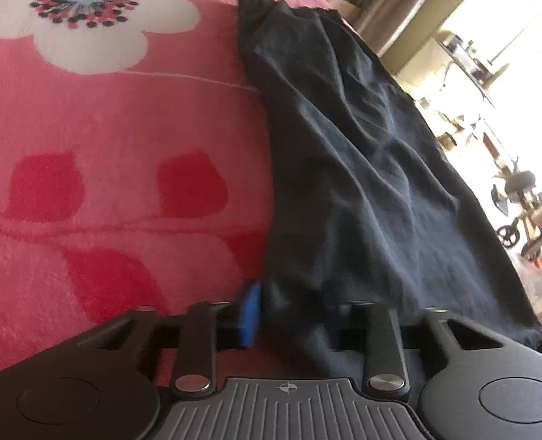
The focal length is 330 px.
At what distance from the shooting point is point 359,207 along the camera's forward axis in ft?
0.595

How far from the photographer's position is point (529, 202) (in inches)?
56.05

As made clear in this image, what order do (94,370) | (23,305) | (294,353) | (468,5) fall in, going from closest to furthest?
(94,370) → (23,305) → (294,353) → (468,5)

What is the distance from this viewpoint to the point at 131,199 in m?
0.162

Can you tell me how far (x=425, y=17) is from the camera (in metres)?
1.378

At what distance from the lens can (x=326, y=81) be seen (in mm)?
247

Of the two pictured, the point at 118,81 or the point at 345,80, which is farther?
the point at 345,80

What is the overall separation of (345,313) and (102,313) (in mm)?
101

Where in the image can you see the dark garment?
(358,167)

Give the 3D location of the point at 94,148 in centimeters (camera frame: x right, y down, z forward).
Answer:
(-10.0, -3.9, 16.5)

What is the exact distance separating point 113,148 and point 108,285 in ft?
0.262

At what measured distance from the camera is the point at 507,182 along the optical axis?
156.0 cm

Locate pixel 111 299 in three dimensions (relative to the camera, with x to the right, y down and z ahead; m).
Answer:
(-0.071, 0.035, 0.132)

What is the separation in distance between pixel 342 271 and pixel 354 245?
16 millimetres

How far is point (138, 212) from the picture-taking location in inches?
6.32

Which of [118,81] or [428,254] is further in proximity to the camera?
[428,254]

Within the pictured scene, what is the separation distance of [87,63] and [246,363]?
0.720 feet

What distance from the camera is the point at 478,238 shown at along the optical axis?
29.7cm
